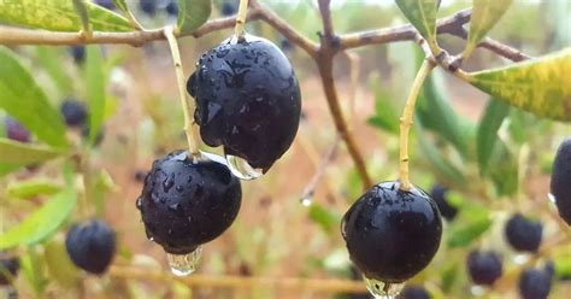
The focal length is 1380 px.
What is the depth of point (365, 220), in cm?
17.2
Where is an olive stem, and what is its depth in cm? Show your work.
Position in the image: (183, 94)
Endpoints: (169, 27), (196, 156)
Size in the image = √((196 - 169)² + (156 - 27)²) = 132 px
True size ≈ 1.7 cm
Distance = focal length × true size / size in the image = 1380 × 1.7 / 132 = 17.8 cm
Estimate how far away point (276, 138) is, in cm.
16.3
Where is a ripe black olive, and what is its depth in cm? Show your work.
Position in the image: (247, 100)
Endpoints: (228, 40), (269, 168)
Size in the image = √((269 - 228)² + (168 - 40)²) = 134 px
True size ≈ 1.6 cm
Distance = focal length × true size / size in the image = 1380 × 1.6 / 134 = 16.5 cm
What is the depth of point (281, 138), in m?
0.164
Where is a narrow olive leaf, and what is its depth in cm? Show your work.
Position in the image: (95, 89)
Endpoints: (94, 46), (94, 142)
Size in the image = 142 - 46 = 96 px
True size ≈ 1.8 cm
Distance = focal length × true size / size in the image = 1380 × 1.8 / 96 = 25.9 cm
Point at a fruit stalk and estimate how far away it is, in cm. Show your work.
Position in the image: (408, 122)
Endpoints: (400, 188), (427, 58)
Size in the image = √((427 - 400)² + (188 - 58)²) = 133 px
True size ≈ 1.7 cm
Distance = focal length × true size / size in the image = 1380 × 1.7 / 133 = 17.6 cm
